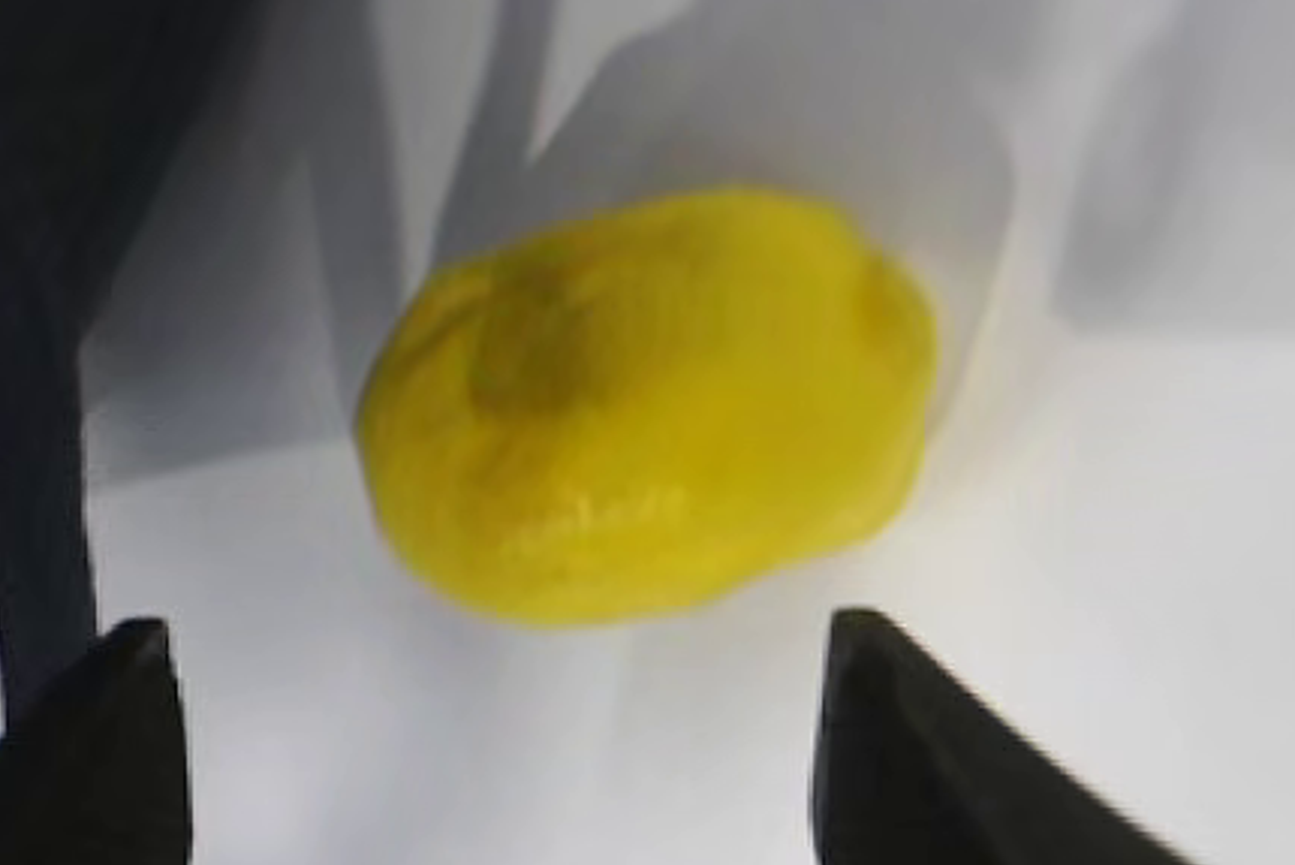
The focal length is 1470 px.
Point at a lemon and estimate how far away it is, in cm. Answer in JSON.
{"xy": [639, 408], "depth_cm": 15.7}
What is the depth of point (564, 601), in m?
0.171
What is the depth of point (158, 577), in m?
0.262
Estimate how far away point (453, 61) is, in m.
0.213
